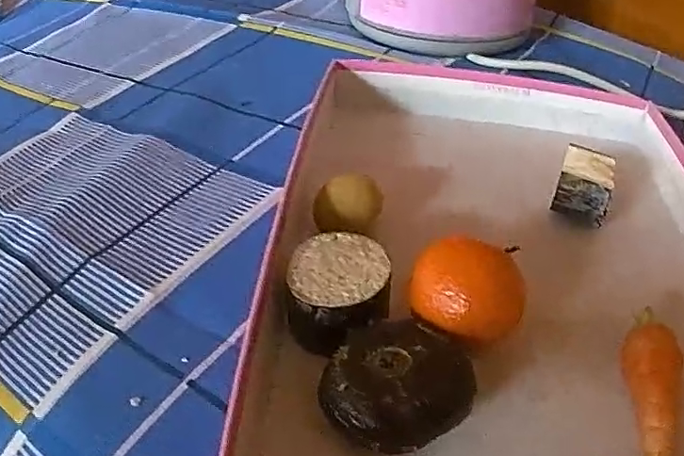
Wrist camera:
* **the small carrot located at (651, 355) z distance from camera:** 18.5 cm
* **the dark round fruit located at (399, 385) real width:** 3.9 cm
